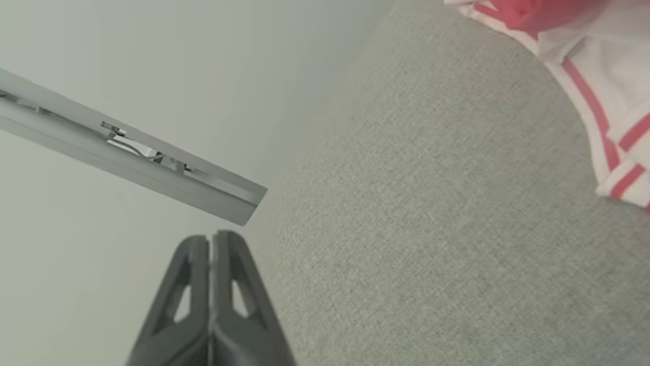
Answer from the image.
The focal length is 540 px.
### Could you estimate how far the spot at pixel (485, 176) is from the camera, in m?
It's about 0.236 m away.

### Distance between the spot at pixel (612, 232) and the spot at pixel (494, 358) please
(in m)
Approximately 0.055 m.

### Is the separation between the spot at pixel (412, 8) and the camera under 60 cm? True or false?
True

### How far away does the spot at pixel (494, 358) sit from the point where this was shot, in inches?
Estimated at 7.8 in.

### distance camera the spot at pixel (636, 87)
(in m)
0.183 m or so.

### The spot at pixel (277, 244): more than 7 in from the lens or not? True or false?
True

